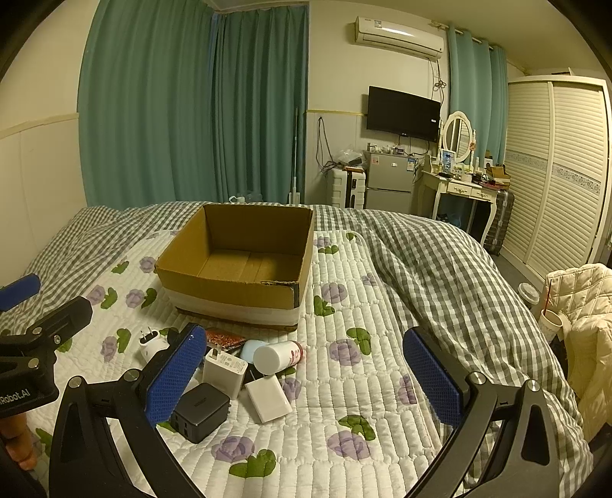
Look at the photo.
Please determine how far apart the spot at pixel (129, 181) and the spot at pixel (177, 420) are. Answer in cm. 139.3 cm.
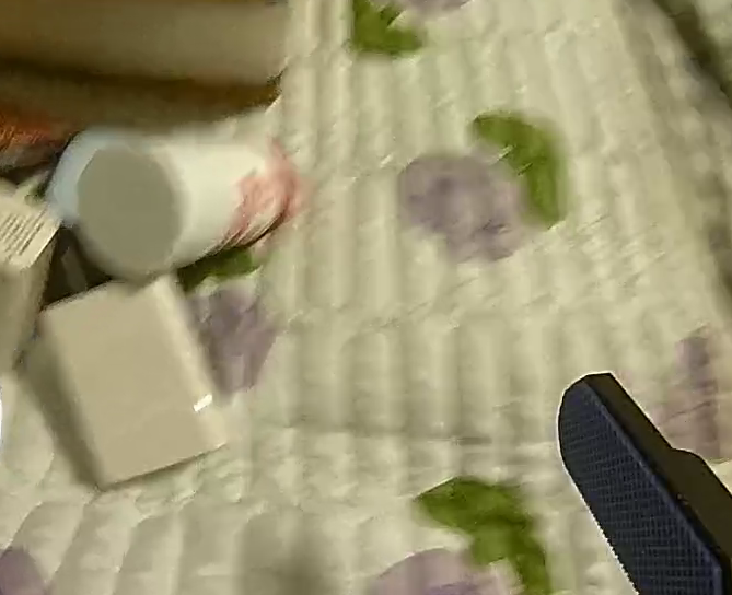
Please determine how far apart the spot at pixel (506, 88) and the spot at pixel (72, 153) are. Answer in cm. 16.8 cm.
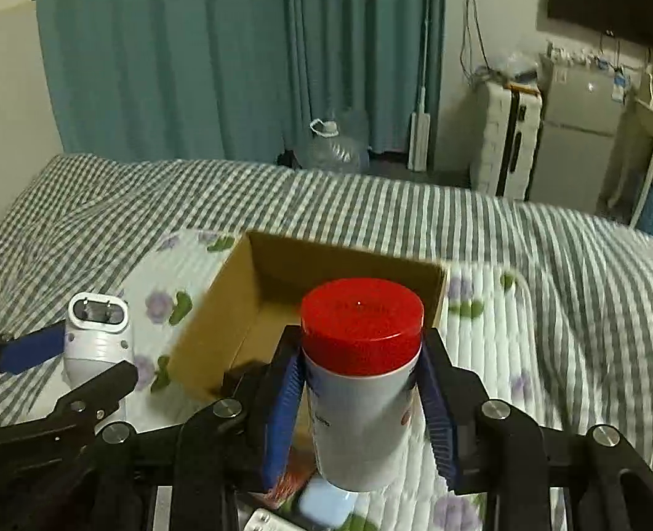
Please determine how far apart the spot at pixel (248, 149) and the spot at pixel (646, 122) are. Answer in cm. 213.6 cm.
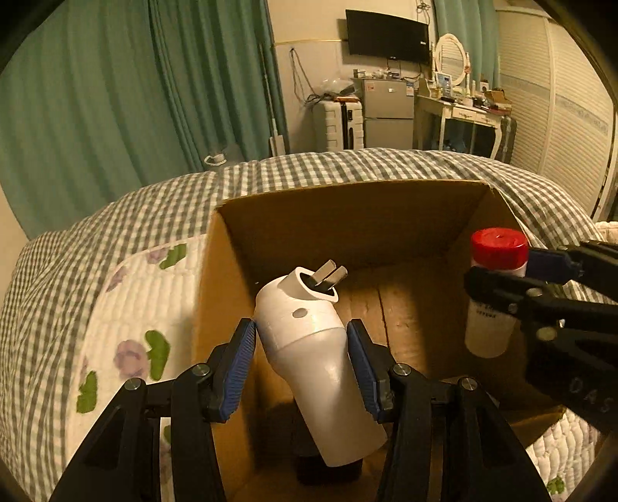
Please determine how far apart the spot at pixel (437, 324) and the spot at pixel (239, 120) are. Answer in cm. 204.6 cm.
